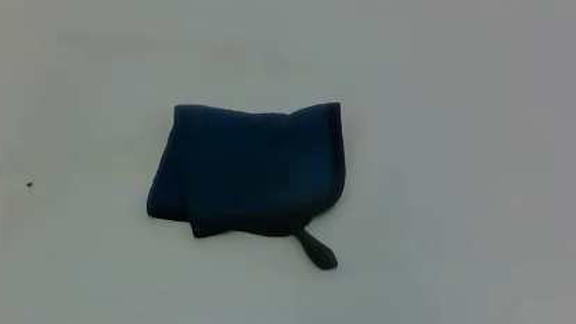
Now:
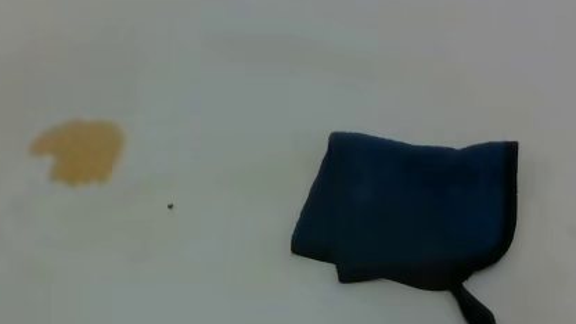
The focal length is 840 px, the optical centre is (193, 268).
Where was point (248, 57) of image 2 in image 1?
[95, 48]
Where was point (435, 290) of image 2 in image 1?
[281, 236]
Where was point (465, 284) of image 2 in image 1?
[307, 228]
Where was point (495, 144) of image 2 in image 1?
[320, 107]
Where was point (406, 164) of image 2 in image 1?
[245, 127]
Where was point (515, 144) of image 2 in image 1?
[337, 105]
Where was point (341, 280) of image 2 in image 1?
[196, 236]
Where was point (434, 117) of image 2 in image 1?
[268, 90]
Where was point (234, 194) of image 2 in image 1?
[90, 169]
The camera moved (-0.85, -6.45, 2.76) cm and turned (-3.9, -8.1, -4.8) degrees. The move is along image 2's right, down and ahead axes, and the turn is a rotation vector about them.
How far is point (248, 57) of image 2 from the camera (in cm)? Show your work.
Same point in image 1: (95, 48)
Lens distortion: small
With the camera's turn undone = (95, 48) rotated by (3.9, 8.1, 4.8) degrees = (235, -16)
Shift in y = -16 - 57 = -73 px
Pixels from centre = -16 - 268 = -284 px
Depth = (focal length · move down - pixels from centre · move ahead) / shift = (840 · (-6.45) - (-284) · 2.76) / (-73) = (-5418 - (-783.84)) / (-73) = -4634.16 / (-73) = 63.5 cm
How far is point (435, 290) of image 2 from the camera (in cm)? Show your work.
Same point in image 1: (281, 236)
Lens distortion: small
With the camera's turn undone = (281, 236) rotated by (3.9, 8.1, 4.8) degrees = (409, 190)
Shift in y = 190 - 290 = -100 px
Pixels from centre = 190 - 268 = -78 px
Depth = (focal length · move down - pixels from centre · move ahead) / shift = (840 · (-6.45) - (-78) · 2.76) / (-100) = (-5418 - (-215.28)) / (-100) = -5202.72 / (-100) = 52.0 cm
